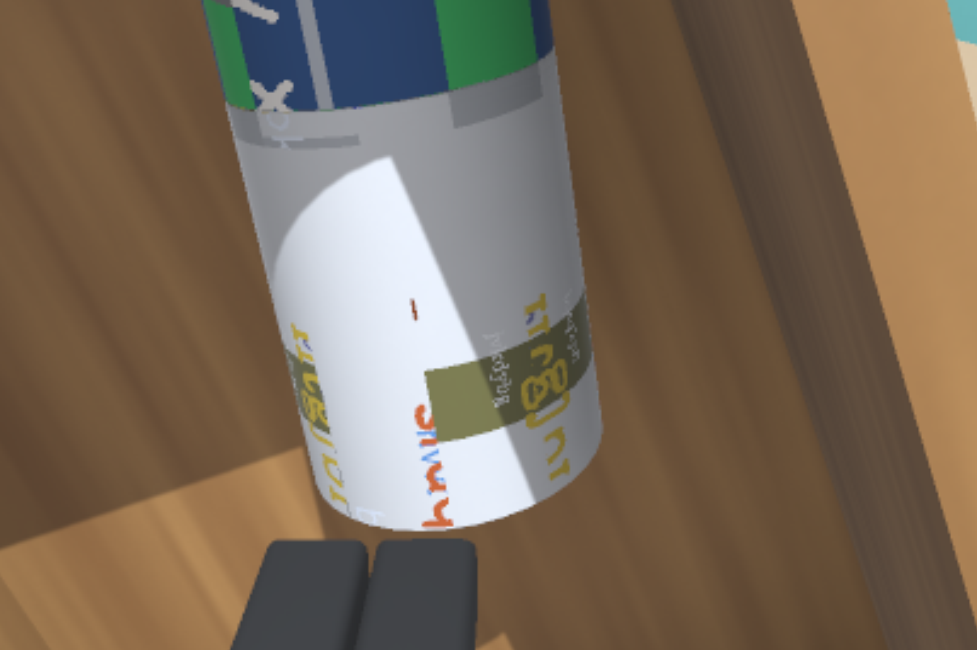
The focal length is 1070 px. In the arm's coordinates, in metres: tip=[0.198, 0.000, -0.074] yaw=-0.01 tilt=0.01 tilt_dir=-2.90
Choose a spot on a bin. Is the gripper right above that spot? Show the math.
Bin: at (110, 306)
Spot straight below the gripper: (401, 453)
Gap right in the picture ≈ -0.041 m
Gap up in the picture ≈ 0.001 m
Picture right, in the arm's axes = (cos(yaw), sin(yaw)) = (cos(-0.01), sin(-0.01)) = (1.000, -0.010)
Picture up, in the arm's axes = (-sin(yaw), cos(yaw)) = (0.010, 1.000)
Move = gap right * picture right + gap up * picture up = -0.041 * (1.000, -0.010) + 0.001 * (0.010, 1.000) = (-0.041, 0.001) m
Target = tip + move = (0.198, 0.000) + (-0.041, 0.001) = (0.157, 0.001) m
Length of the move = sqrt((-0.041)^2 + 0.001^2) = 0.041 m
Lined up (within 0.02 m)? 0.041 >= 0.02, so no
